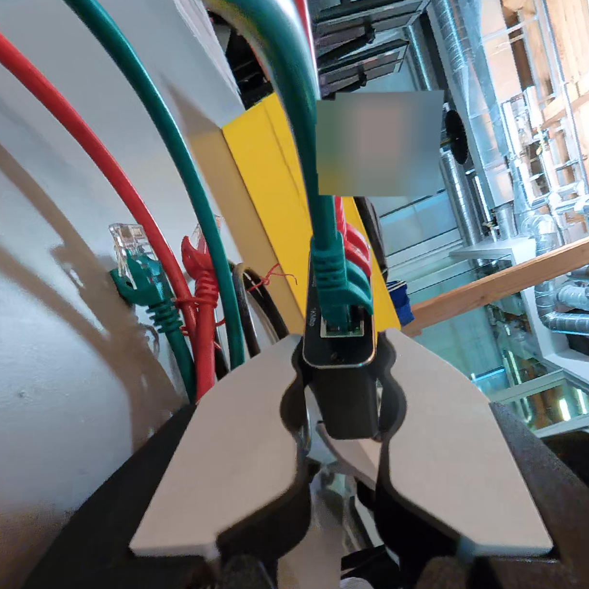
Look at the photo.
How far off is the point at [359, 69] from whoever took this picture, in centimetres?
149.8 cm
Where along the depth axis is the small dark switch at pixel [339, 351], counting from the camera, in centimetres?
11.3 cm
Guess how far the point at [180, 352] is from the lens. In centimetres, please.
15.3 cm
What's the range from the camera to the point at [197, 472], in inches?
2.9 in
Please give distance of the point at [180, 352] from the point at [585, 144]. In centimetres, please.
485.8 cm
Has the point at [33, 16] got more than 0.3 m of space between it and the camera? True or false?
False
